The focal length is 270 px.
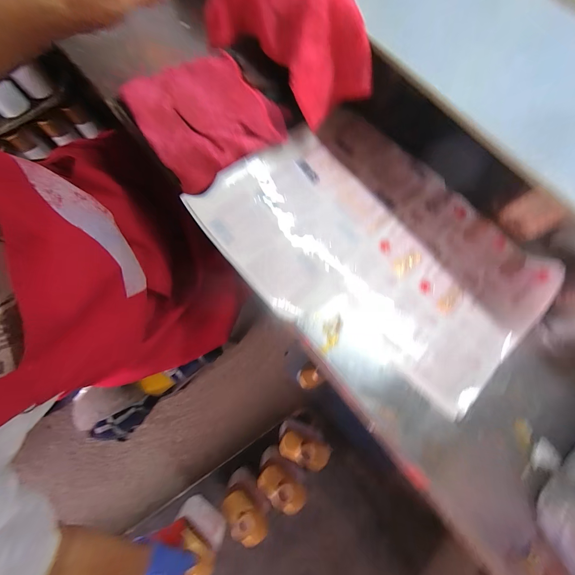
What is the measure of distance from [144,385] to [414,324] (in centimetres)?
49.9

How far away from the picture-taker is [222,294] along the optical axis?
1.609ft

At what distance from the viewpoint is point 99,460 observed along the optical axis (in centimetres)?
80.4

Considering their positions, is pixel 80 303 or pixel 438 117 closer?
pixel 80 303

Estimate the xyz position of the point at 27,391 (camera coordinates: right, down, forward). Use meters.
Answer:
(-0.197, 0.079, 0.203)

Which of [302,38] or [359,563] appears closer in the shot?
[302,38]

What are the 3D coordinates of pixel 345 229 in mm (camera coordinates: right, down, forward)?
(77, -76, 352)

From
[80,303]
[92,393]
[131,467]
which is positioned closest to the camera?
[80,303]

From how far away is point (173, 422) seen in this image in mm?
832

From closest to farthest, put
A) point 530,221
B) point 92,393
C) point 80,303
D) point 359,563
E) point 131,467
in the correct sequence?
1. point 80,303
2. point 530,221
3. point 92,393
4. point 359,563
5. point 131,467

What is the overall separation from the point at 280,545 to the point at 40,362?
2.557ft

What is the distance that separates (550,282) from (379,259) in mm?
215

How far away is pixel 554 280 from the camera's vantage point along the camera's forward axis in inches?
13.24

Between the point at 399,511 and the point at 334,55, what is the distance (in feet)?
3.15

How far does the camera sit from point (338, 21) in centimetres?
27.7

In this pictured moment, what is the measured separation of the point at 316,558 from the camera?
668mm

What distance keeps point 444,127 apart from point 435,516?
0.87 m

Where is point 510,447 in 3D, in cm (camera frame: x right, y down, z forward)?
(24.3, 17.4, 29.2)

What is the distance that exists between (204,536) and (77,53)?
92.9 cm

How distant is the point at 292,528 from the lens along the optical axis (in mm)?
699

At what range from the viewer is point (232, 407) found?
0.85 metres

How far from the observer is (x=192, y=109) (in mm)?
332
